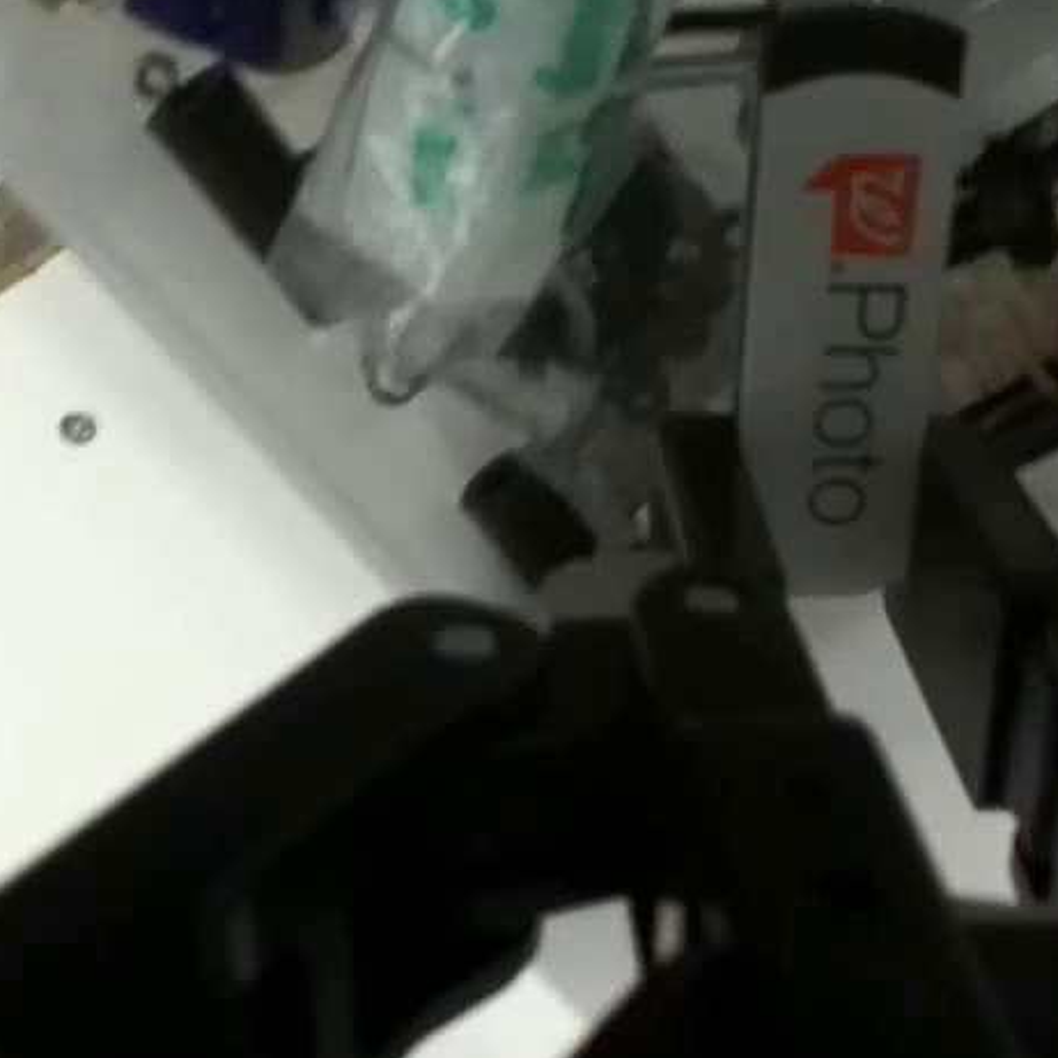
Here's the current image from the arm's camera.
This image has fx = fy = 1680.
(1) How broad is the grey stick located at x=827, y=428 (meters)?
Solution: It's about 0.019 meters across.
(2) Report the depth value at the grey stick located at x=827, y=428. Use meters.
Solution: The camera is 0.160 meters from the grey stick located at x=827, y=428.
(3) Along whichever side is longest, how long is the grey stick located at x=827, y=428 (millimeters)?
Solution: Somewhere around 55 millimeters.
